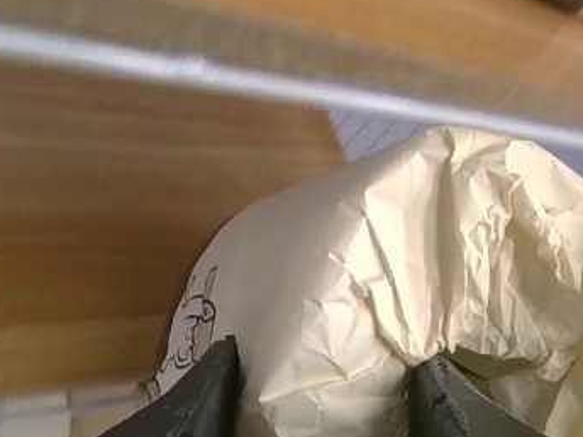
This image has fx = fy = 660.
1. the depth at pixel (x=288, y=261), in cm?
Around 12.4 cm.
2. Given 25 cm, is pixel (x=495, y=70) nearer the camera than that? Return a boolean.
True
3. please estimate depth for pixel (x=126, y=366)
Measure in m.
Around 0.235 m.
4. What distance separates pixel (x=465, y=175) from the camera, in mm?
Around 122 mm.
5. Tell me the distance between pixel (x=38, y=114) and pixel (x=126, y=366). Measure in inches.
Around 4.4 in.
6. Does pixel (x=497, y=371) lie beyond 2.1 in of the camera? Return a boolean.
True
